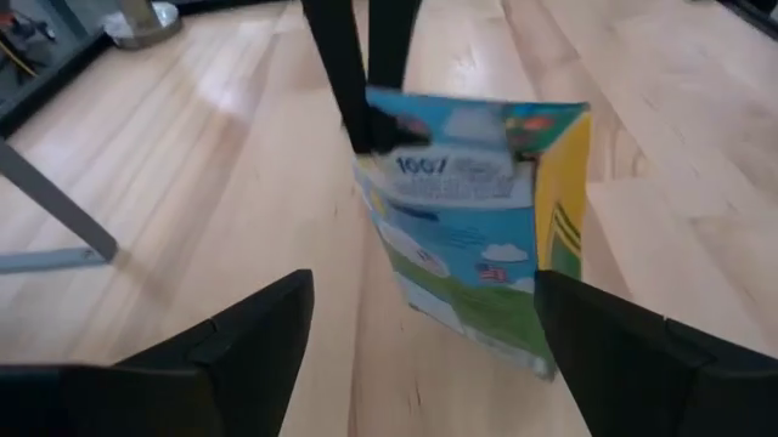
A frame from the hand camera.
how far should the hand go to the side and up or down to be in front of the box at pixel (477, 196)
Right by 12 millimetres, up by 27 millimetres
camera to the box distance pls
About 102 millimetres
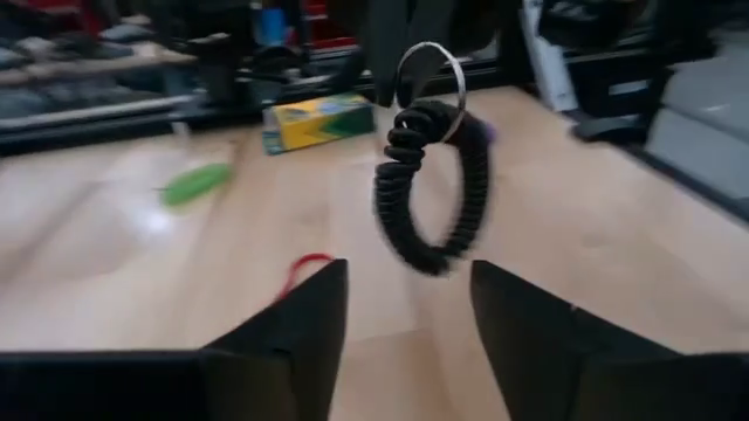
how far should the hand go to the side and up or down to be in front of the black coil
Right by 2 millimetres, up by 45 millimetres
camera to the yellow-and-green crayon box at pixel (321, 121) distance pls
About 376 millimetres
